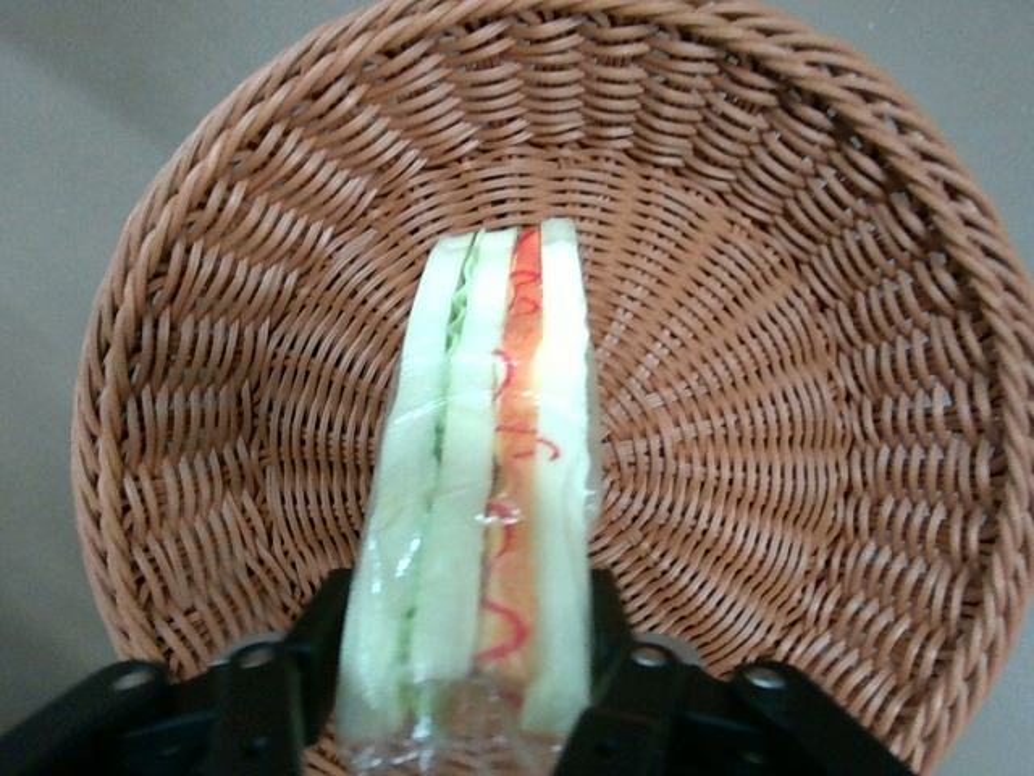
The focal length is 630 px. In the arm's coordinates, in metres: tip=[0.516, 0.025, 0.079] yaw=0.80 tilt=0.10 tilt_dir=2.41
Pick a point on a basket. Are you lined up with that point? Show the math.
Basket: at (774, 322)
Going straight down, the gripper lands at: (474, 597)
Error right in the image ≈ 0.104 m
Error up in the image ≈ 0.073 m
Image right, in the arm's axes = (cos(yaw), sin(yaw)) = (cos(0.80), sin(0.80)) = (0.697, 0.717)
Image up, in the arm's axes = (-sin(yaw), cos(yaw)) = (-0.717, 0.697)
Move = error right × image right + error up × image up = 0.104 × (0.697, 0.717) + 0.073 × (-0.717, 0.697) = (0.020, 0.125) m
New position = tip + move = (0.516, 0.025) + (0.020, 0.125) = (0.536, 0.150) m
Length of the move = √(0.020² + 0.125²) = 0.127 m
Lined up (within 0.02 m)? 0.127 ≥ 0.02, so no
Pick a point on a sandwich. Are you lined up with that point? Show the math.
Sandwich: at (487, 437)
Going straight down, the gripper lands at: (474, 597)
Error right in the image ≈ 0.004 m
Error up in the image ≈ 0.043 m
Image right, in the arm's axes = (cos(yaw), sin(yaw)) = (cos(0.80), sin(0.80)) = (0.697, 0.717)
Image up, in the arm's axes = (-sin(yaw), cos(yaw)) = (-0.717, 0.697)
Move = error right × image right + error up × image up = 0.004 × (0.697, 0.717) + 0.043 × (-0.717, 0.697) = (-0.028, 0.033) m
New position = tip + move = (0.516, 0.025) + (-0.028, 0.033) = (0.488, 0.058) m
Length of the move = √((-0.028)² + 0.033²) = 0.043 m
Lined up (within 0.02 m)? 0.043 ≥ 0.02, so no
